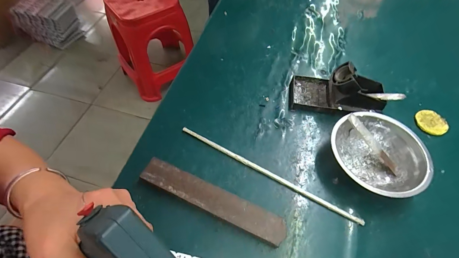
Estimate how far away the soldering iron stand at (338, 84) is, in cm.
39.5
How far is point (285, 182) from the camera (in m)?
0.333
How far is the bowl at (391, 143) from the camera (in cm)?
33.9
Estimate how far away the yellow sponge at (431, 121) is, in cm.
39.3
